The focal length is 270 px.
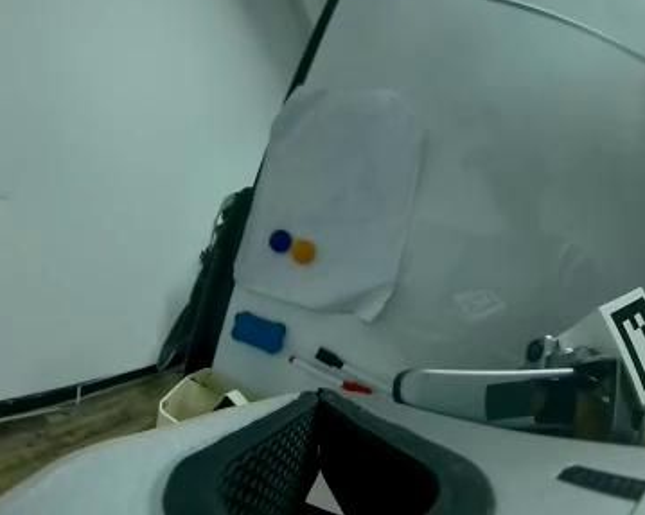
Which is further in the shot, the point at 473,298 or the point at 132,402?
the point at 132,402

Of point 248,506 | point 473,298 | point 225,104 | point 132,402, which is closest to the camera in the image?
point 248,506

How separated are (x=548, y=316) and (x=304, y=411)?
0.335 meters

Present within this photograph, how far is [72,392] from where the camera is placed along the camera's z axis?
3.661 feet

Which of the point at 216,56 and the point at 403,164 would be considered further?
the point at 216,56

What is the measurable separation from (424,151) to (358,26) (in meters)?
0.264

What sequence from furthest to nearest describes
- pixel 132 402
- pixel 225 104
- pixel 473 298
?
pixel 225 104, pixel 132 402, pixel 473 298

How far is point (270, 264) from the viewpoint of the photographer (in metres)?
0.350

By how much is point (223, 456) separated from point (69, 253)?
1528 mm

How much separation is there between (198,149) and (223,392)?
1672mm

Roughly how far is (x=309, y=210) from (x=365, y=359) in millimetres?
200

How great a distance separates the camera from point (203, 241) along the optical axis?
184.7cm

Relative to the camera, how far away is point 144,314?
151.3 cm

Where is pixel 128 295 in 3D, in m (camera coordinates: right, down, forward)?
(-1.144, 0.225, 1.377)

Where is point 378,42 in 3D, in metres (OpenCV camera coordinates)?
(0.092, -0.341, 0.363)

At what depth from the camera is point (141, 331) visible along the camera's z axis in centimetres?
150.5

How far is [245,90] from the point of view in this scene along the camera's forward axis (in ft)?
5.880

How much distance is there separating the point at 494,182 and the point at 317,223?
0.766ft

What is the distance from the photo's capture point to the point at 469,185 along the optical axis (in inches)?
12.37

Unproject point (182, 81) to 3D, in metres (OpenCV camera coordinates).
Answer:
(-0.816, -1.052, 1.324)

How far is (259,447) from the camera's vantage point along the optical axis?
68 millimetres

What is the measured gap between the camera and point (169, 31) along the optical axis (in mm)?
1120

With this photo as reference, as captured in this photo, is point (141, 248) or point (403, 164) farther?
point (141, 248)
